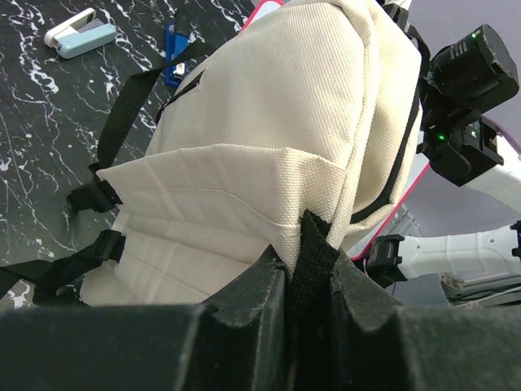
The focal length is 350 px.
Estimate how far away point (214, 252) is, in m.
0.183
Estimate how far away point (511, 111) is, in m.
0.701
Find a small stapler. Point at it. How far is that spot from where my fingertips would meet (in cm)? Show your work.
Where the fingertips would meet: at (307, 240), depth: about 14.9 cm
Small stapler: at (82, 32), depth: about 56.3 cm
Ahead = object depth - fingertip depth = 56.3 - 14.9 = 41.4 cm
Right of the fingertips: about -37.1 cm
Down from the fingertips: about -28.6 cm
Total distance = sqrt(ahead^2 + right^2 + down^2) = sqrt(41.4^2 + (-37.1)^2 + (-28.6)^2) = 62.5 cm
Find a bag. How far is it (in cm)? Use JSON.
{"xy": [274, 164], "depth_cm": 11.8}
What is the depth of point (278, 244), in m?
0.120
